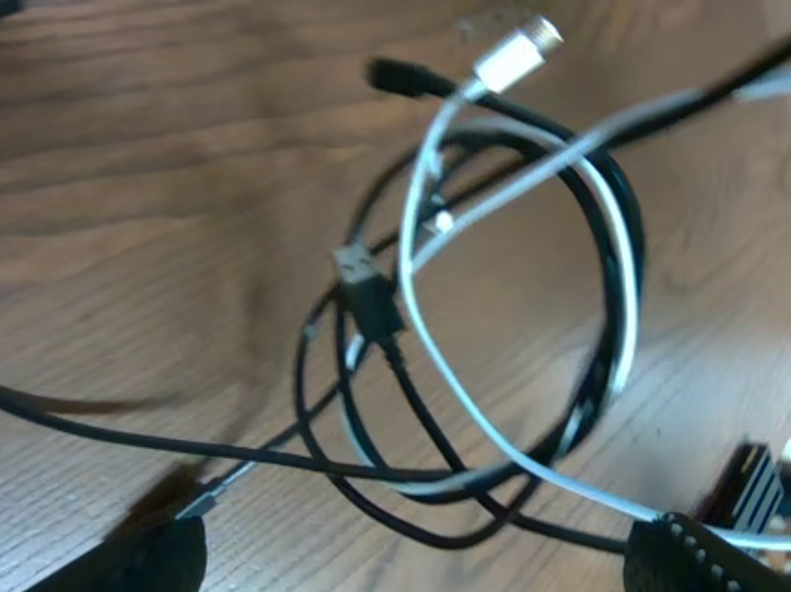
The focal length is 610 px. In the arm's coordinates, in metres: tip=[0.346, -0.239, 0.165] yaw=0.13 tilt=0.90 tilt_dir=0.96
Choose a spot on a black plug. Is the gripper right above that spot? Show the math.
Black plug: at (366, 288)
Going straight down, the gripper lands at: (115, 476)
Error right in the picture ≈ 0.048 m
Error up in the picture ≈ 0.063 m
Picture right, in the arm's axes = (cos(yaw), sin(yaw)) = (cos(0.13), sin(0.13)) = (0.992, 0.130)
Picture up, in the arm's axes = (-sin(yaw), cos(yaw)) = (-0.130, 0.992)
Move = error right * picture right + error up * picture up = 0.048 * (0.992, 0.130) + 0.063 * (-0.130, 0.992) = (0.039, 0.069) m
New position = tip + move = (0.346, -0.239) + (0.039, 0.069) = (0.385, -0.170) m
Length of the move = sqrt(0.039^2 + 0.069^2) = 0.079 m
Lined up (within 0.02 m)? 0.079 >= 0.02, so no
